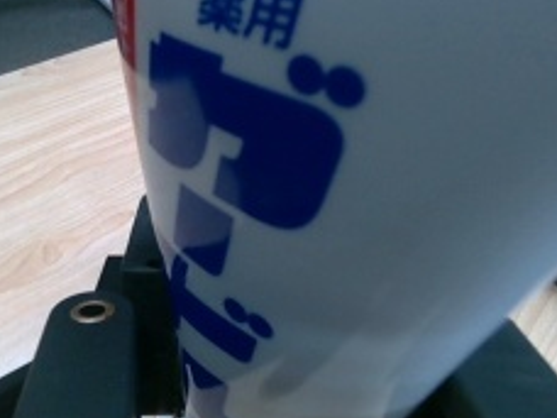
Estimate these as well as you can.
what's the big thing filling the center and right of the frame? It's a white container with large dark blue Japanese lettering on it.
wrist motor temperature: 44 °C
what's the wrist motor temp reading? 44 °C
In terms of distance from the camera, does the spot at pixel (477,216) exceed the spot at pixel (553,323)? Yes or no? No.
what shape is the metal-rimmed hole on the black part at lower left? It's round, looking like an oval from this angle.
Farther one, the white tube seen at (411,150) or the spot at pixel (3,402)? The spot at pixel (3,402).
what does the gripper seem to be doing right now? It seems to be grasping, or about to grasp, a white container with blue print.
